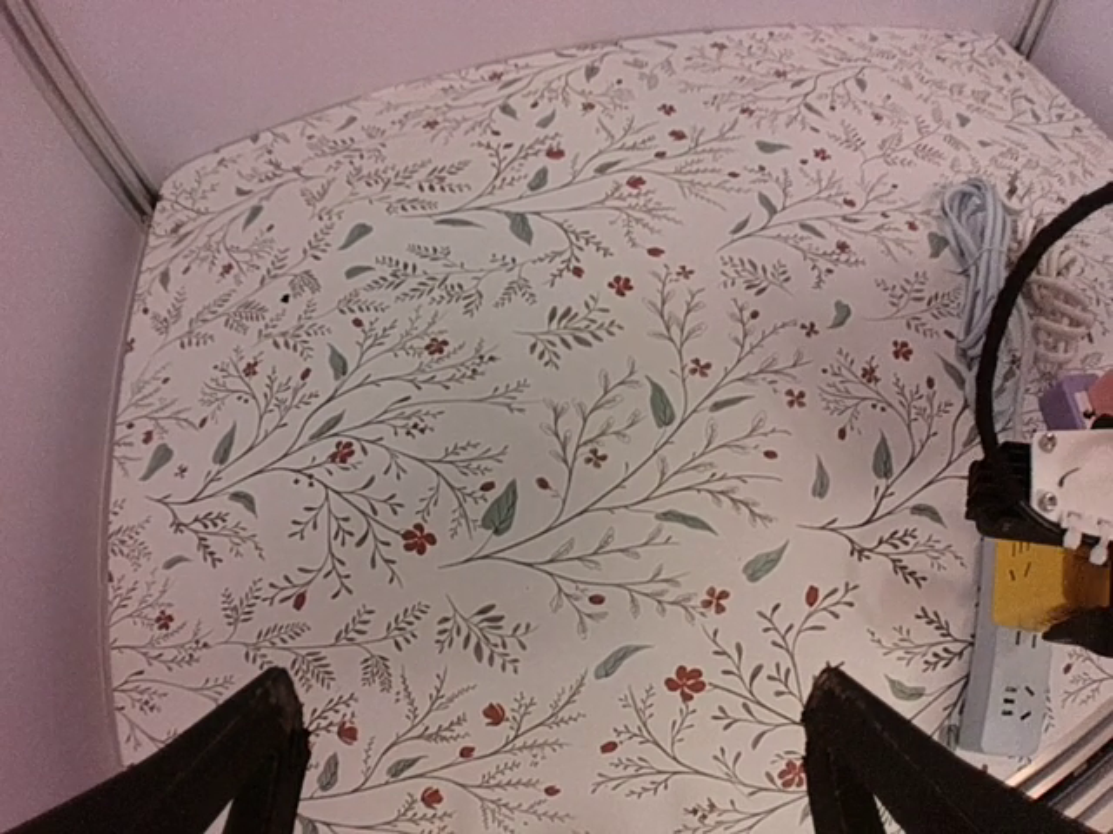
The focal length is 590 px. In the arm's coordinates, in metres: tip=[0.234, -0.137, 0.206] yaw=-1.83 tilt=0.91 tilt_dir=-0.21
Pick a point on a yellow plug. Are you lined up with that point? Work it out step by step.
Yellow plug: at (1046, 582)
Going straight down, the gripper lands at: (577, 699)
Error right in the image ~ 0.225 m
Error up in the image ~ 0.026 m
Image right, in the arm's axes = (cos(yaw), sin(yaw)) = (cos(-1.83), sin(-1.83)) = (-0.256, -0.967)
Image up, in the arm's axes = (-sin(yaw), cos(yaw)) = (0.967, -0.256)
Move = error right * image right + error up * image up = 0.225 * (-0.256, -0.967) + 0.026 * (0.967, -0.256) = (-0.032, -0.224) m
Goal = tip + move = (0.234, -0.137) + (-0.032, -0.224) = (0.202, -0.361) m
Length of the move = sqrt((-0.032)**2 + (-0.224)**2) = 0.226 m
Lined up (within 0.02 m)? 0.226 >= 0.02, so no
